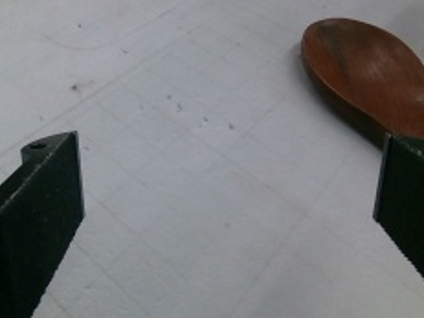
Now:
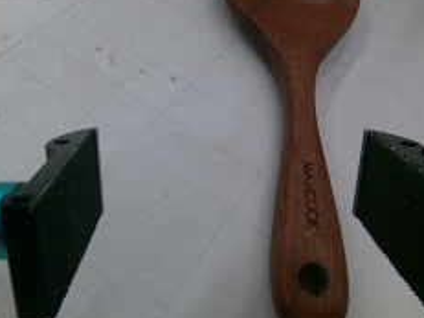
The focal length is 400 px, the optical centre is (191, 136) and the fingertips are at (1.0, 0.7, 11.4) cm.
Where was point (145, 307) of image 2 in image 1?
[211, 317]
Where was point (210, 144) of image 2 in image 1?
[263, 184]
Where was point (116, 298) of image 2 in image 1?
[186, 307]
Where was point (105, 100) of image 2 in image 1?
[175, 141]
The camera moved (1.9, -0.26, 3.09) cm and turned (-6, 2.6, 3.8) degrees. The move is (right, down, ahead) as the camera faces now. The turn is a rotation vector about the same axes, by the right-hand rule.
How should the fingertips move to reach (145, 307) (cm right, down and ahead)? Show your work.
Match in image 1: (211, 317)
Lens distortion: small
Corrected for the turn = (211, 317) rotated by (6, -2.6, -3.8) degrees = (202, 267)
Disparity in x = 202 - 145 = 57 px
Pixels from centre = 202 - 191 = 11 px
Depth = (focal length × move right - pixels from centre × move ahead) / disparity = (400 × 1.9 - 11 × 3.09) / 57 = (760 - 33.99) / 57 = 726.01 / 57 = 12.7 cm
Right of the camera = (x - centre x) × depth / focal length = (145 - 191) × 12.7 / 400 = -1.5 cm
Down from the camera = (y - centre y) × depth / focal length = (307 - 136) × 12.7 / 400 = 5.4 cm
Offset = (right, down, depth) - fingertips = (-1.5, 5.4, 12.7) - (1.0, 0.7, 11.4) = (-2.5, 4.7, 1.3) cm
If I closed now, would that point be between the fingertips? no
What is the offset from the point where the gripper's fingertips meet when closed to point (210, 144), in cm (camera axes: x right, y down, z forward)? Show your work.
Match in image 1: (263, 184)
Lens distortion: small
Corrected for the turn = (263, 184) rotated by (6, -2.6, -3.8) degrees = (246, 138)
Disparity in x = 246 - 210 = 36 px
Pixels from centre = 246 - 191 = 55 px
Depth = (focal length × move right - pixels from centre × move ahead) / disparity = (400 × 1.9 - 55 × 3.09) / 36 = (760 - 169.95) / 36 = 590.05 / 36 = 16.4 cm
Right of the camera = (x - centre x) × depth / focal length = (210 - 191) × 16.4 / 400 = 0.8 cm
Down from the camera = (y - centre y) × depth / focal length = (144 - 136) × 16.4 / 400 = 0.3 cm
Offset = (right, down, depth) - fingertips = (0.8, 0.3, 16.4) - (1.0, 0.7, 11.4) = (-0.2, -0.4, 5.0) cm
If I closed now, would that point be between the fingertips? no
